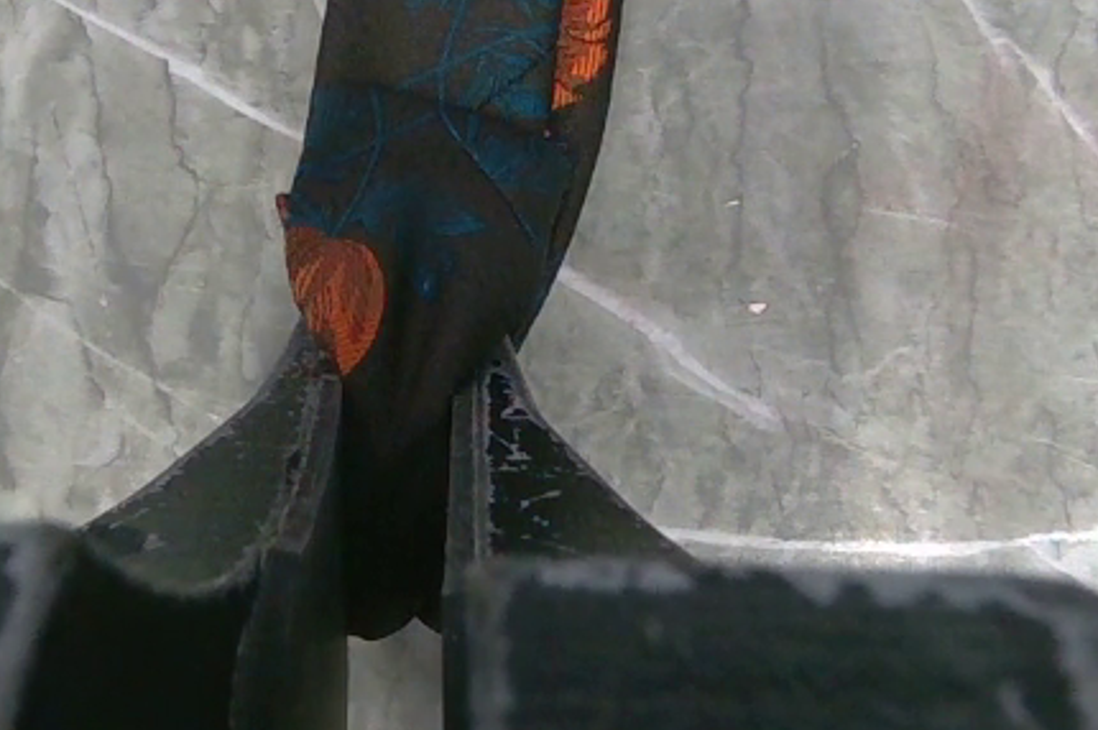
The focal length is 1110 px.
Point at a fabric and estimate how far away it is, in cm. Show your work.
Location: (427, 205)
Edge pixels: (314, 82), (601, 129)
Size in the image = √((601 - 314)² + (129 - 82)²) = 291 px
Actual size ≈ 4.1 cm
Distance from the camera = focal length · actual size / size in the image = 1110 · 4.1 / 291 = 15.6 cm
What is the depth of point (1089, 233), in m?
0.154
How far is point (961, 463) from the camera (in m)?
0.152
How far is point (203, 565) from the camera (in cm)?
6.9
